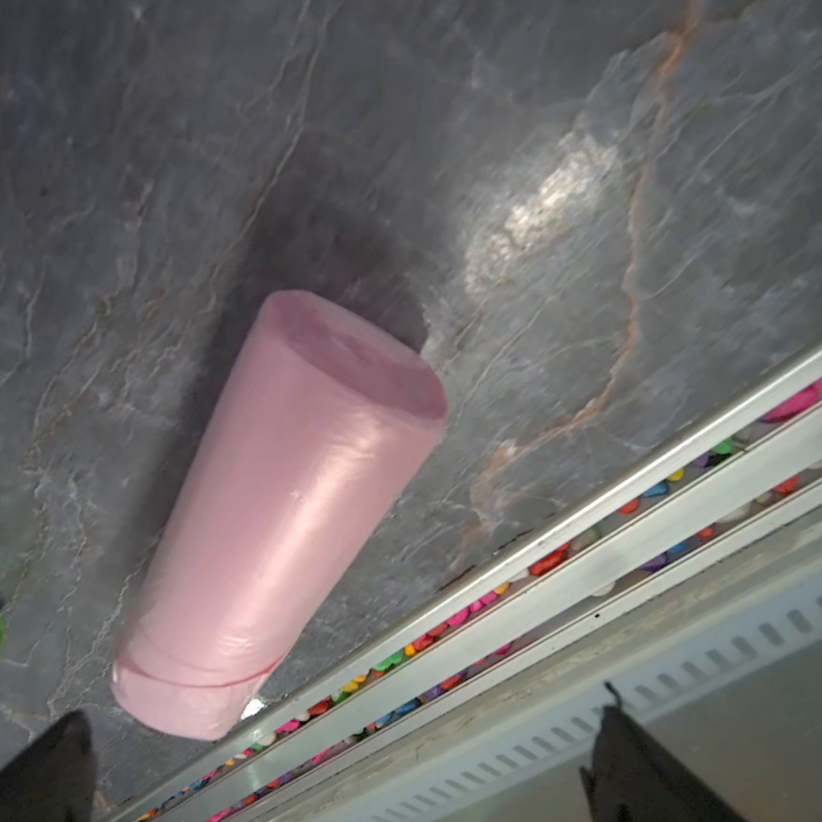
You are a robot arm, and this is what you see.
**In the image seen by the wrist camera, must the arm shift upward or downward to aim at the pink trash-bag roll at x=327, y=426?**
Up.

**Would moving the gripper 2 cm in its pointing direction leave it still before the pink trash-bag roll at x=327, y=426? Yes or no?**
Yes.

**How much do the fingers need to go left or right to get in line with the pink trash-bag roll at x=327, y=426?**
Left 0.3 cm.

